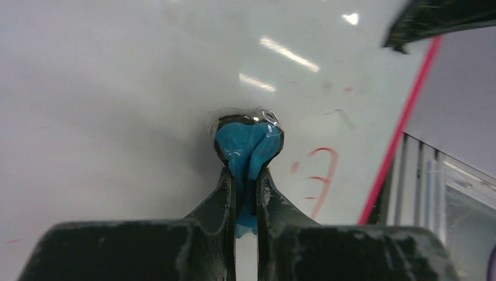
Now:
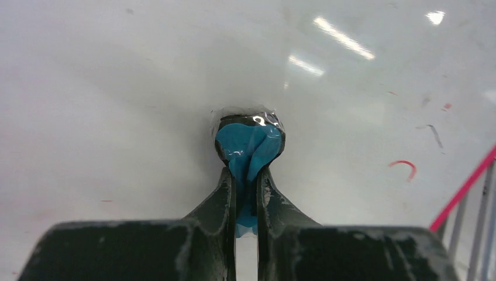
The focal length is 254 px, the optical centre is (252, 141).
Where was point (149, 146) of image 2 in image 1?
[33, 170]
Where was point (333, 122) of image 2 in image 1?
hidden
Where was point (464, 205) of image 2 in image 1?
[402, 189]
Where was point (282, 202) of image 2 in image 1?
on the gripper
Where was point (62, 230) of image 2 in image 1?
on the gripper
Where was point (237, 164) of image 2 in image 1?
moved
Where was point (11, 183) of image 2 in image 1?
out of view
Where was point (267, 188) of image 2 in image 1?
on the gripper
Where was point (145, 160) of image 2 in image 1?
[32, 188]
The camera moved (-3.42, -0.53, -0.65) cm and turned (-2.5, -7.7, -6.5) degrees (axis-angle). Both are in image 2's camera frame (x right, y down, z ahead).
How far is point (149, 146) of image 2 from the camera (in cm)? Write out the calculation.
Match in image 1: (33, 170)
Lens distortion: small
Without the rotation = (33, 170) rotated by (2.5, 7.7, 6.5) degrees = (86, 136)
Parallax in x = 86 − 149 = -63 px
Pixels from centre = 86 − 252 = -166 px
Depth = (focal length × move right − pixels from centre × move ahead) ÷ parallax = (254 × (-3.42) − (-166) × (-0.65)) ÷ (-63) = (-868.68 − 107.9) ÷ (-63) = -976.58 ÷ (-63) = 15.5 cm
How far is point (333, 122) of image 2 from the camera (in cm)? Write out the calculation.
Match in image 1: hidden, so can't triangulate
Estimated depth ≈ 15.4 cm
